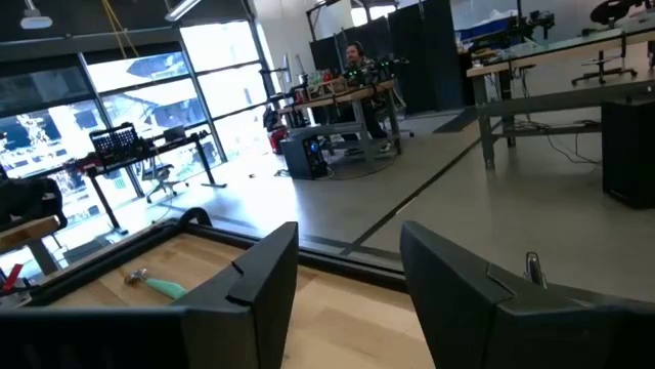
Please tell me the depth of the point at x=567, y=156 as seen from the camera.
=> 2.703 m
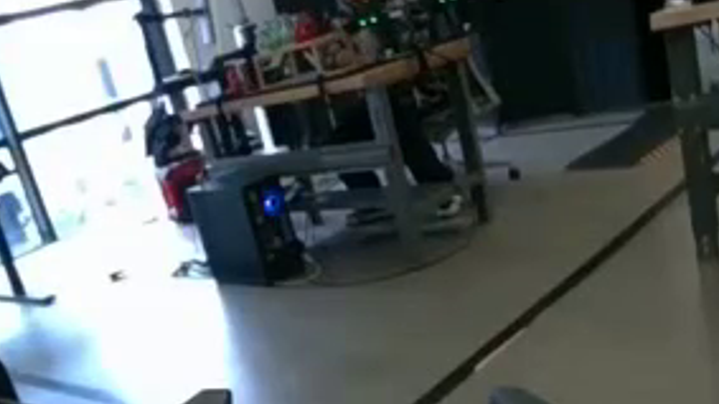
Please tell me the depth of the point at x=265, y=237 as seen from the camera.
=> 3.778 m
